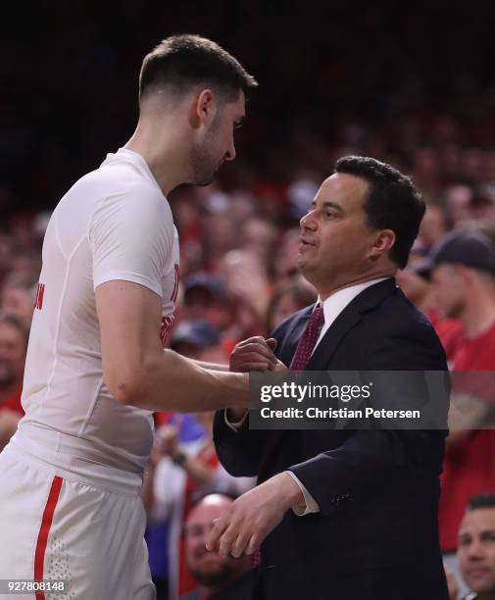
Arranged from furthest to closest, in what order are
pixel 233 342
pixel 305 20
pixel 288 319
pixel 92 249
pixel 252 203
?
1. pixel 305 20
2. pixel 252 203
3. pixel 233 342
4. pixel 288 319
5. pixel 92 249

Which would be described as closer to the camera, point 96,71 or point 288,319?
point 288,319

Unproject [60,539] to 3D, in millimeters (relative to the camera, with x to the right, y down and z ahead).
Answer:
(-409, 523, 4656)

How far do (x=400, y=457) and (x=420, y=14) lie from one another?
1977 centimetres

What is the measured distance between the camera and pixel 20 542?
15.3 feet

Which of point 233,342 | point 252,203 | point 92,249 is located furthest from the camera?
point 252,203

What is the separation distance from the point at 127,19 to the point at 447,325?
1842 centimetres

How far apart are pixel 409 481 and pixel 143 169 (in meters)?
0.94

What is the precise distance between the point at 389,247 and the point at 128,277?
1211 millimetres

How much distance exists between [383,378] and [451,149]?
43.8 feet

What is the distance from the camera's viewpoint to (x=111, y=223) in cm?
452

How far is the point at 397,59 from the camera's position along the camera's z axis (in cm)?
2325

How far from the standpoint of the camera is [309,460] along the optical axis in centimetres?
471

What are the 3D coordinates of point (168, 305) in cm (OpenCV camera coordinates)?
(-18, 1, 491)

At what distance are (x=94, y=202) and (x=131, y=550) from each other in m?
0.82

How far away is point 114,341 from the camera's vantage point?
429 centimetres

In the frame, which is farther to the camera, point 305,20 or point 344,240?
point 305,20

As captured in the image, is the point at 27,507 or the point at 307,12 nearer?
the point at 27,507

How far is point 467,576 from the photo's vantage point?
700cm

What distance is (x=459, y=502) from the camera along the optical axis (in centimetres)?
773

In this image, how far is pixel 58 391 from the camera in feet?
15.6

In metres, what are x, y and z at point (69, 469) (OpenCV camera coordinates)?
(-0.40, 0.38, 4.74)

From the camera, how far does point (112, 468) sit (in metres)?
4.85
